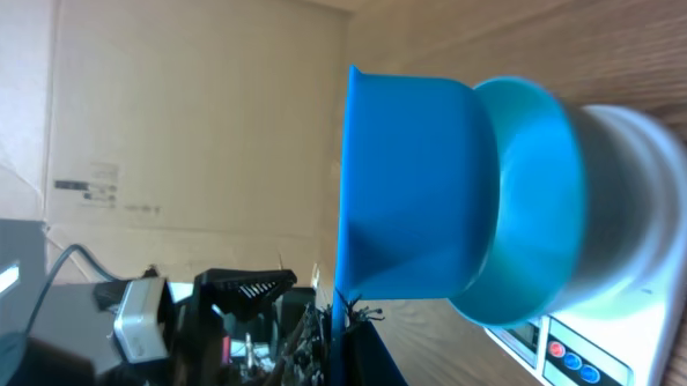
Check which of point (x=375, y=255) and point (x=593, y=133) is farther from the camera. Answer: Point (x=593, y=133).
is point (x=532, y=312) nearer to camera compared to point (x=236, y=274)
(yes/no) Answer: Yes.
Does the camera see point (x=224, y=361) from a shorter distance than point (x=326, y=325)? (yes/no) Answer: No.
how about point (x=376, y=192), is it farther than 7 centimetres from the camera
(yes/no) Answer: Yes.
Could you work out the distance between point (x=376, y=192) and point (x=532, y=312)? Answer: 16.1 centimetres.
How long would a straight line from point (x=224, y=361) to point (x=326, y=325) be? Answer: 28.0 centimetres.
